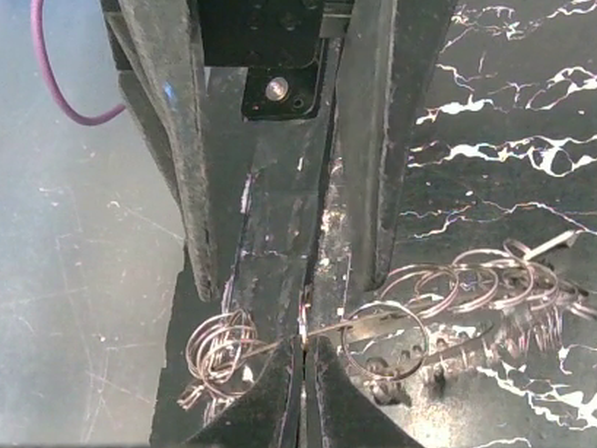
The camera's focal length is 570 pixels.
The point at [6, 292] or the point at [219, 340]: which one is nearer the camera? Reply in plain English.
Pretty sure it's the point at [219, 340].
Find out if the point at [475, 340] is farther than 7 inches from the camera
Answer yes or no.
yes
Estimate the distance from the camera to the point at [78, 314]. Use inches. Reply in plain English.
About 20.9 inches from the camera.
the depth at the point at [451, 210]? Use inches. Reply in plain English.
The point at [451, 210] sits about 15.5 inches away.
Checking: how far is the point at [342, 342] from my camera right now? Use inches. Reply in plain English.
Depth: 15.8 inches.
How far does the point at [231, 207] lie from the point of view of this shot? Use inches. Reply in plain English.
About 18.9 inches from the camera.
Let me check the distance from the point at [342, 342] to the point at [451, 210]. Use inches. Reply in plain English.
roughly 4.7 inches
